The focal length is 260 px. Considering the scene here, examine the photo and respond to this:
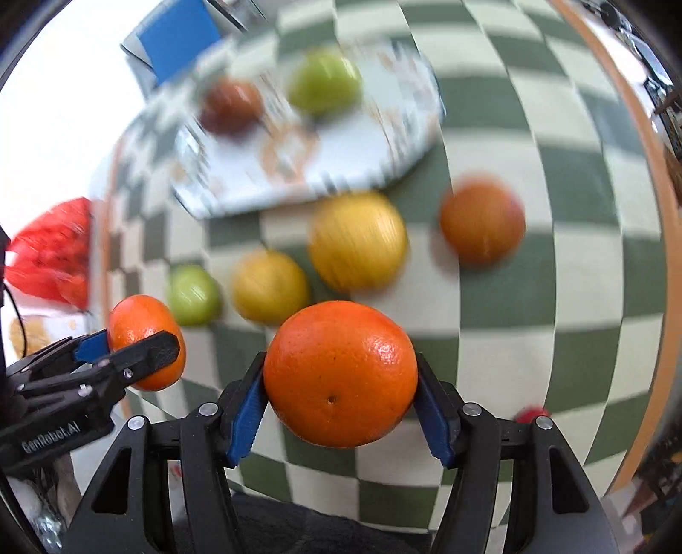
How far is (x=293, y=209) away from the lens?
21.2cm

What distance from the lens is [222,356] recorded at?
0.250 meters

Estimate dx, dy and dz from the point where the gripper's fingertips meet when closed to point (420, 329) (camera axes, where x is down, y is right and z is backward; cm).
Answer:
(-0.8, 5.7, -5.2)

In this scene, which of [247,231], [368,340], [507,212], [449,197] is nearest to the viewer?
[368,340]

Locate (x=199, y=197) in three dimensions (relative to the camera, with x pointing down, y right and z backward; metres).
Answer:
(-0.093, -0.141, -0.228)

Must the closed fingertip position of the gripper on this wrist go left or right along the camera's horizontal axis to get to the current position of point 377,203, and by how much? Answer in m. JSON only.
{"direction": "right", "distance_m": 0.021}

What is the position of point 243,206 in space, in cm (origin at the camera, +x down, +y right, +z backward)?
(-6.8, -7.8, -19.8)

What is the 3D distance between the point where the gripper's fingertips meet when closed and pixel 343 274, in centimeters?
4.8

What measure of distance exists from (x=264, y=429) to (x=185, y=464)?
22.2 cm

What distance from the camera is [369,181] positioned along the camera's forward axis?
162mm

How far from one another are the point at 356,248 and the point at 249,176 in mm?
148

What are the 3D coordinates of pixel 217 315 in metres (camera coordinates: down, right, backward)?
(0.027, -0.125, -0.249)

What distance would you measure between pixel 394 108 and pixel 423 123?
34 mm

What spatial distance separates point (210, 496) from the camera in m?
0.037

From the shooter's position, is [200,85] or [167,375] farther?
[200,85]

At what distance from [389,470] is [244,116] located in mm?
337

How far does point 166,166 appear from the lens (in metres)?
0.284

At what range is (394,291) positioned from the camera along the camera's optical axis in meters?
0.186

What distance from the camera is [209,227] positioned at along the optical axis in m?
0.249

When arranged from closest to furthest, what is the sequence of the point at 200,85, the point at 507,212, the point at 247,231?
the point at 507,212
the point at 247,231
the point at 200,85

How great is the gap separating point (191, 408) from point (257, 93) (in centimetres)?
36.8

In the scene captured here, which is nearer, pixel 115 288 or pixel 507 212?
pixel 507 212

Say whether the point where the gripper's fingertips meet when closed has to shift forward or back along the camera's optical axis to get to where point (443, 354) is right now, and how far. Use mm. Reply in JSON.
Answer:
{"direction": "forward", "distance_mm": 46}

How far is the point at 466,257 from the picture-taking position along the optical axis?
5.63 inches

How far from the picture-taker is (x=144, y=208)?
30.5 centimetres

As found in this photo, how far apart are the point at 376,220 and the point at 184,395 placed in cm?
32.2

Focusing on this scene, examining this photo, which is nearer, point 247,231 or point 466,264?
point 466,264
